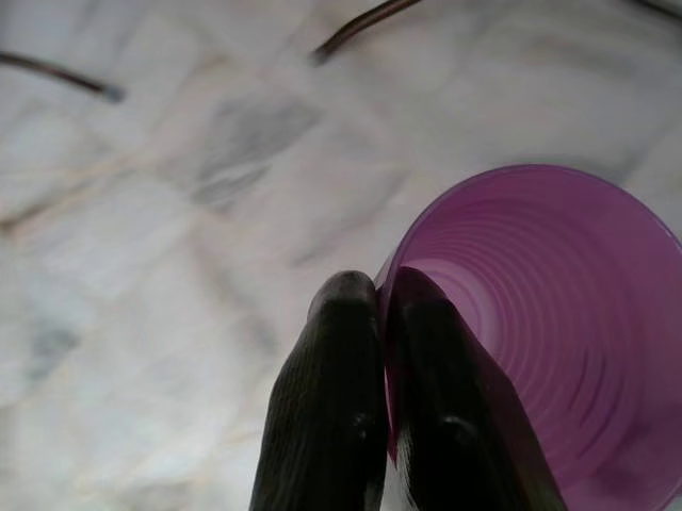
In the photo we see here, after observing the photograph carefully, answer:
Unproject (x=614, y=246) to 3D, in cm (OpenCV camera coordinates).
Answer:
(6.7, -0.2, 10.7)

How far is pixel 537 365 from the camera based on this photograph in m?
0.133

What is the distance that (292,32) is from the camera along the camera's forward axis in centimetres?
82.7

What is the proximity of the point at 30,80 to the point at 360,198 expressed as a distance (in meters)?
0.700

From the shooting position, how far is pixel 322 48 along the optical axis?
0.777 m

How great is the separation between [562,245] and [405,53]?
31.28 inches

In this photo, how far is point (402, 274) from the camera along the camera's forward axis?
0.087 metres

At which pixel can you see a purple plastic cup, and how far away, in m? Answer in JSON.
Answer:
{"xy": [544, 320], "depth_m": 0.134}

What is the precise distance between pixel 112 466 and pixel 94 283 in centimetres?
31.9

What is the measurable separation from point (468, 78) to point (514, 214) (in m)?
0.778

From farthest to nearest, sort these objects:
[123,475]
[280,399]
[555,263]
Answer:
[123,475]
[555,263]
[280,399]

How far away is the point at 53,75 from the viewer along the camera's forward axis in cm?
75.0

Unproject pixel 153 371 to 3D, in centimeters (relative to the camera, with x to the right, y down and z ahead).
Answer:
(-33.1, 20.4, 75.1)

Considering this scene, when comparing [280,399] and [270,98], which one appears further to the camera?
[270,98]

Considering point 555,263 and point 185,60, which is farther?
point 185,60

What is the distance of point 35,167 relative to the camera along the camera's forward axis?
2.706 feet

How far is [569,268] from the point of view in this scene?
0.400ft

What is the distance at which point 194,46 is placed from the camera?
0.835m
